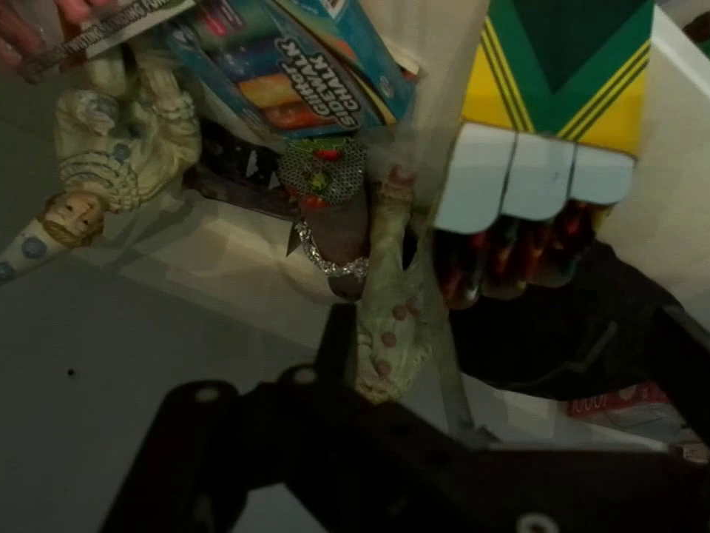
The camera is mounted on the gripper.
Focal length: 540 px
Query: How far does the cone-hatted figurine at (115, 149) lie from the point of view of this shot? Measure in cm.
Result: 31.0 cm.
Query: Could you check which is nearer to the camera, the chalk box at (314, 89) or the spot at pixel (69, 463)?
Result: The chalk box at (314, 89), I think.
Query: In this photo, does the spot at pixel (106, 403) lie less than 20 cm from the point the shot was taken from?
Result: no
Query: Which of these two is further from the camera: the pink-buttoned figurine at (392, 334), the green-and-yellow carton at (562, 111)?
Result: The pink-buttoned figurine sits farther back.
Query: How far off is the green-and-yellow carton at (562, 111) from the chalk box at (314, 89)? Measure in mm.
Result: Close to 130 mm.
